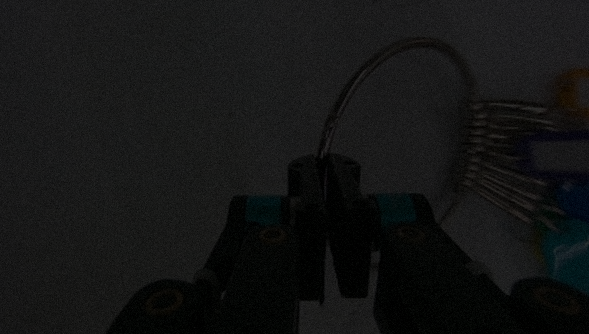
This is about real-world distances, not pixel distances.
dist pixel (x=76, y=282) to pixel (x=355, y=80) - 16 centimeters
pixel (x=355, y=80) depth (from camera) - 14 centimeters
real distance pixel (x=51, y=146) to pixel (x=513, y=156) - 20 centimeters
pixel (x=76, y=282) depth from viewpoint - 15 centimeters
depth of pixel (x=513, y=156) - 14 centimeters
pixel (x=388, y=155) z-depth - 14 centimeters
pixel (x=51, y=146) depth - 14 centimeters
